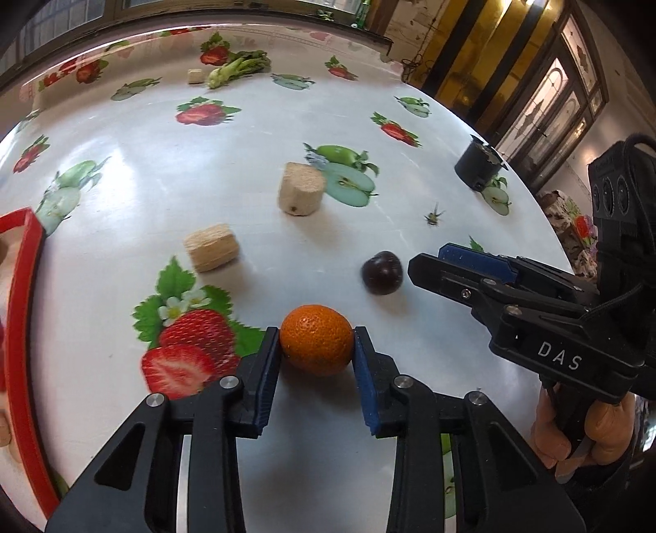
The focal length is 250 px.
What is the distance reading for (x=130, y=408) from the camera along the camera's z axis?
8.8cm

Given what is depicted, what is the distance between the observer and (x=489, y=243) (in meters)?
0.240

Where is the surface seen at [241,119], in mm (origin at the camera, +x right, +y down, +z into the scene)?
(-80, -161, 230)

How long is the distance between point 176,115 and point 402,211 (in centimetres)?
26.3

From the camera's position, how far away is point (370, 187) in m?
0.220

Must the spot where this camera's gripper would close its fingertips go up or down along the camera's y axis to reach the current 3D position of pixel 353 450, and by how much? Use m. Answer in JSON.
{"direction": "down", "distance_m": 0.061}

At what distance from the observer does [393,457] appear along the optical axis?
10.9cm

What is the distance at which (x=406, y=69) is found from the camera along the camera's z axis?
1007 millimetres

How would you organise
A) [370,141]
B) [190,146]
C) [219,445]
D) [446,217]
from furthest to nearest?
[370,141] > [446,217] > [190,146] > [219,445]

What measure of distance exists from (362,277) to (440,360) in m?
0.080

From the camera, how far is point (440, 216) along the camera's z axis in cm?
23.1

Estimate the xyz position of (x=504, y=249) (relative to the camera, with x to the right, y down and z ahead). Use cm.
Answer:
(23.4, -2.5, 24.7)

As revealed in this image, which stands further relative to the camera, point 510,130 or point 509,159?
point 509,159

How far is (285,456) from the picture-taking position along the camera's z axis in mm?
99

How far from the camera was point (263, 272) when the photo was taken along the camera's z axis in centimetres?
14.8

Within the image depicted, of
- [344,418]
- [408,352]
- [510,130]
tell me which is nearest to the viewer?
[344,418]

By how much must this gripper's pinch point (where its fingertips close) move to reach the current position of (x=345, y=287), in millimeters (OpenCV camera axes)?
(19, -23, 28)

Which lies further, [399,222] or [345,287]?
[399,222]

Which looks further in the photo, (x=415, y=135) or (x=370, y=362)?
(x=415, y=135)

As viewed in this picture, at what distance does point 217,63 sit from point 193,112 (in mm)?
229

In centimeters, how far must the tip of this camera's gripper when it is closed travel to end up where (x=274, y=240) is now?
6.7

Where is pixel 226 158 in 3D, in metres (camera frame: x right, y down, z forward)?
(-0.075, -0.094, 0.192)

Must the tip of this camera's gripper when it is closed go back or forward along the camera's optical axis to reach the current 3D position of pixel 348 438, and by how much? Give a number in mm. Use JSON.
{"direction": "back", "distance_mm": 20}

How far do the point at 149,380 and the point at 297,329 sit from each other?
83 mm

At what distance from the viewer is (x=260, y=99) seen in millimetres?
269

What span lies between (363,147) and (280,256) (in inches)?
7.14

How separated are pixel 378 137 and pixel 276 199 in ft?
0.639
